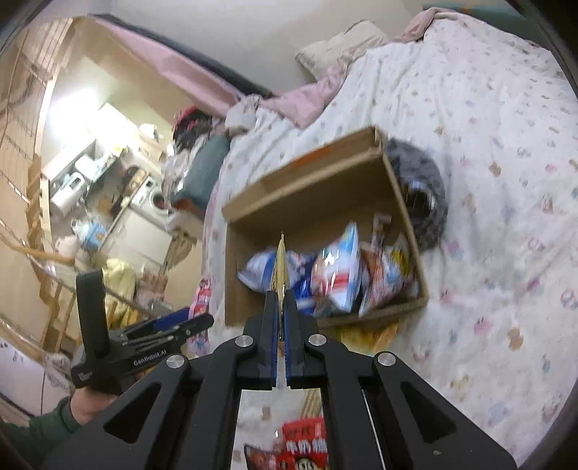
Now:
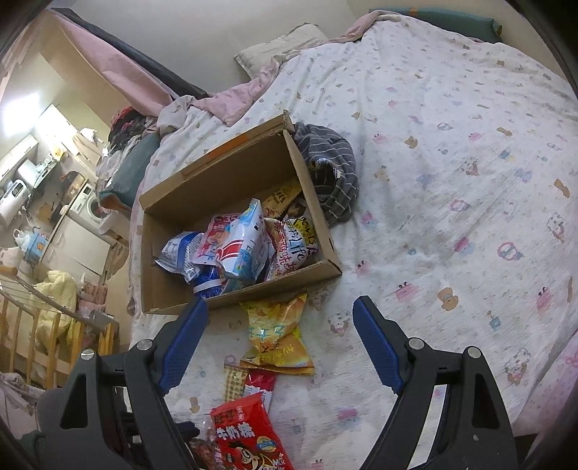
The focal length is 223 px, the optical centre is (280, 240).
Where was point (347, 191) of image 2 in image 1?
[439, 219]
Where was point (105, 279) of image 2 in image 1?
[166, 270]
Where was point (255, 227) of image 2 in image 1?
[355, 255]
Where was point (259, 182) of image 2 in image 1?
[351, 201]
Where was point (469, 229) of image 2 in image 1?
[541, 270]
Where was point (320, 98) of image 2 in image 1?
[398, 106]
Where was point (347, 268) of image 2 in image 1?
[432, 297]
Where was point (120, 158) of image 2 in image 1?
[188, 158]
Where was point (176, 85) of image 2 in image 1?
[240, 83]
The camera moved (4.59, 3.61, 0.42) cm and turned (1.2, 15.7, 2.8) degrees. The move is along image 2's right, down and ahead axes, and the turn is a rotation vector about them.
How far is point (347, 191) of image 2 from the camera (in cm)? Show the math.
Same point in image 1: (439, 219)
Lens distortion: too large to triangulate
Depth by eye ≈ 28.0 cm
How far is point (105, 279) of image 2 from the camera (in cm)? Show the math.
Same point in image 1: (166, 270)
Lens distortion: too large to triangulate
Depth by eye ≈ 193.3 cm
